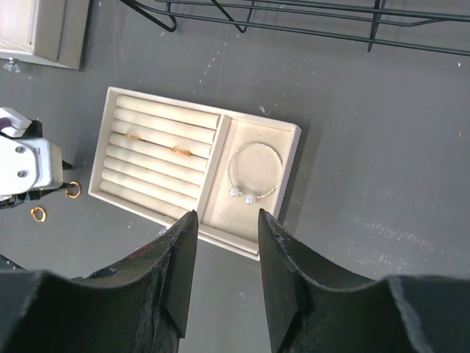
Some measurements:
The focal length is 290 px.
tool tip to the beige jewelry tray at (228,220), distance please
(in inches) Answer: Measured from the fingertips, the beige jewelry tray at (228,220) is 6.5in away.
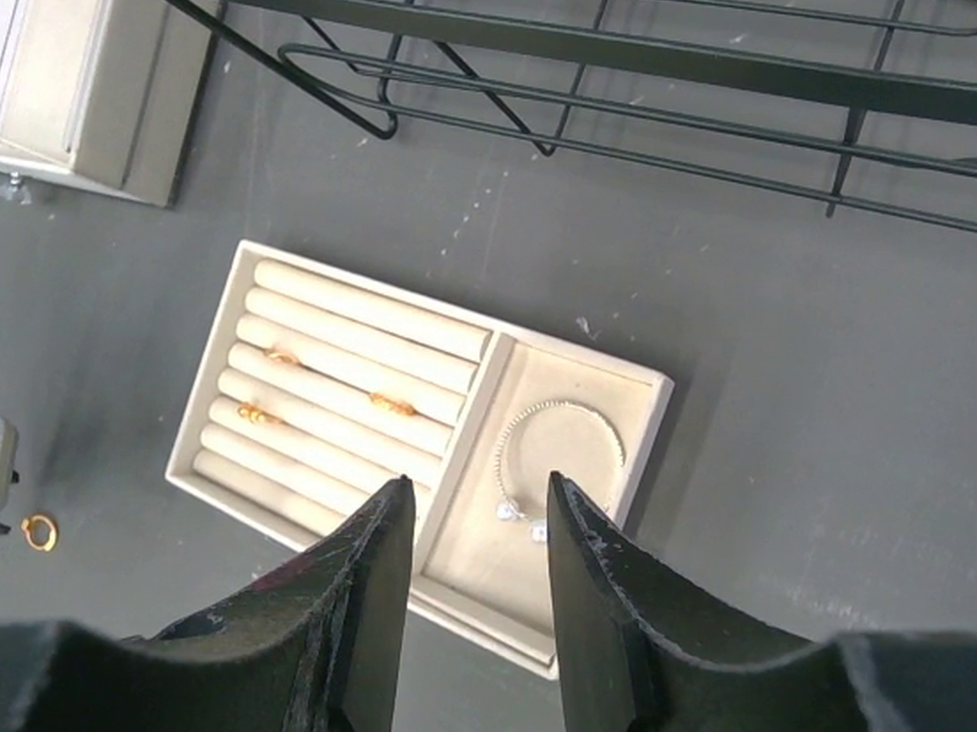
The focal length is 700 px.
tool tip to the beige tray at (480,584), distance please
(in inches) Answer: Measured from the fingertips, the beige tray at (480,584) is 7.3in away.
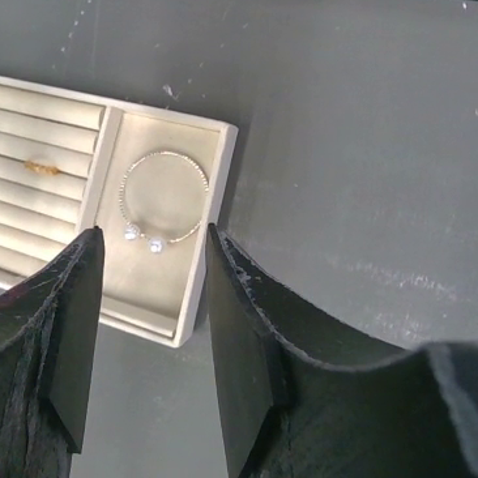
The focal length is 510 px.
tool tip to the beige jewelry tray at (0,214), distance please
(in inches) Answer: Measured from the fingertips, the beige jewelry tray at (0,214) is 9.0in away.
